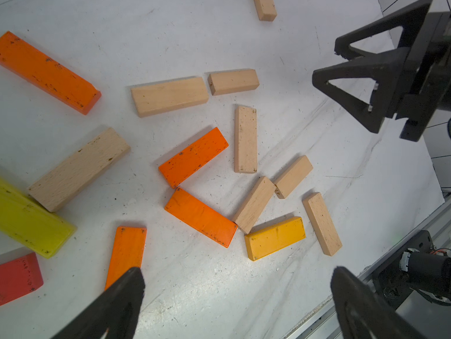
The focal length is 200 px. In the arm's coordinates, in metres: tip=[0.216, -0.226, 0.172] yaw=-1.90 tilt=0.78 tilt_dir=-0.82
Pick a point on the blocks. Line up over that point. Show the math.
Blocks: at (168, 96)
Where the gripper would land: (175, 234)
Error right in the image ≈ -0.019 m
Error up in the image ≈ 0.154 m
Image right, in the arm's axes = (cos(yaw), sin(yaw)) = (cos(-1.90), sin(-1.90)) = (-0.323, -0.946)
Image up, in the arm's axes = (-sin(yaw), cos(yaw)) = (0.946, -0.323)
Move = error right × image right + error up × image up = -0.019 × (-0.323, -0.946) + 0.154 × (0.946, -0.323) = (0.152, -0.032) m
New position = tip + move = (0.216, -0.226) + (0.152, -0.032) = (0.368, -0.258) m
Distance to move = √(0.152² + (-0.032)²) = 0.155 m
Lined up already (within 0.02 m)? 0.155 ≥ 0.02, so no
